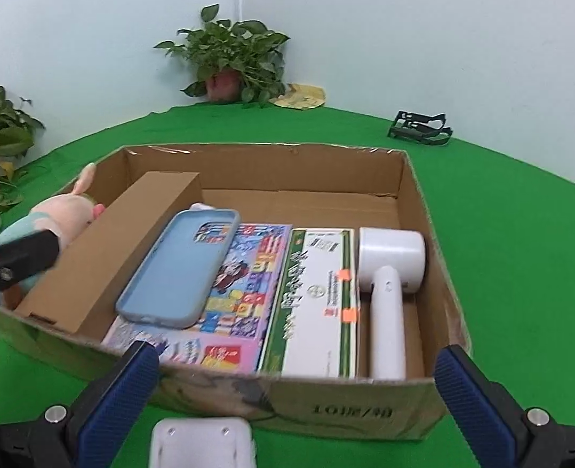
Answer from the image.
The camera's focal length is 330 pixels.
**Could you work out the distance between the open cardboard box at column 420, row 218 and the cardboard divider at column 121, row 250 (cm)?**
27.1

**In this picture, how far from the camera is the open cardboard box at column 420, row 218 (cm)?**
28.3

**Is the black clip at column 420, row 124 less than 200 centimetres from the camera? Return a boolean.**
True

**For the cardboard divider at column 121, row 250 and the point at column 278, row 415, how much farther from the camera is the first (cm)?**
9.6

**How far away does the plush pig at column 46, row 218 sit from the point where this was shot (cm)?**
25.9

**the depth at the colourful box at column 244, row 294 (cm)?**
24.3

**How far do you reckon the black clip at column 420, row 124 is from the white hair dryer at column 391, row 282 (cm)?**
66.5

